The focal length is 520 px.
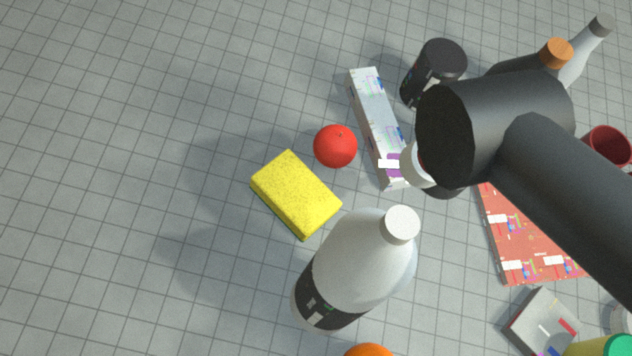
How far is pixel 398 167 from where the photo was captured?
63.0 centimetres

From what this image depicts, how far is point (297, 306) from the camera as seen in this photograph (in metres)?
0.643

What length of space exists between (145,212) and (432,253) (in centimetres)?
41.1

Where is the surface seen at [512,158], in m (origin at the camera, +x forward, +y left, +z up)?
(0.410, -0.156, 0.015)

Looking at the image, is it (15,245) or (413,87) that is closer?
(15,245)

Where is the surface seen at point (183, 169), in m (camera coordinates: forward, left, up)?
(0.736, 0.188, 0.013)

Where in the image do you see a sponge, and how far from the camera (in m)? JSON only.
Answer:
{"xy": [295, 195], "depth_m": 0.717}

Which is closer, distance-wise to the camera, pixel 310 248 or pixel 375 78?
pixel 310 248

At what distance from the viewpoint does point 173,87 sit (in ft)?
2.588

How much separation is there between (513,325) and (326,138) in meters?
0.362

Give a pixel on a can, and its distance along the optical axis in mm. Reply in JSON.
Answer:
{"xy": [432, 69], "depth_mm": 768}

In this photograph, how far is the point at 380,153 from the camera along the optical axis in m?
0.769

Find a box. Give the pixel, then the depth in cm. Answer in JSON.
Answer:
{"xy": [541, 325], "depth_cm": 71.5}

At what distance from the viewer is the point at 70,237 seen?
66.5 centimetres

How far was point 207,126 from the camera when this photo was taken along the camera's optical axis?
2.534 feet

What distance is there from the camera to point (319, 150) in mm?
744

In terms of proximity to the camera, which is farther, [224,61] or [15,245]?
[224,61]

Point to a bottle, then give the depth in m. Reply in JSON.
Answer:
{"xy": [356, 268], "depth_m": 0.459}

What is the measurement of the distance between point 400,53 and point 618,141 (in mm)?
385

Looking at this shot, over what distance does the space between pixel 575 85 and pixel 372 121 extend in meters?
0.443

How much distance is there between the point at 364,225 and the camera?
455 millimetres
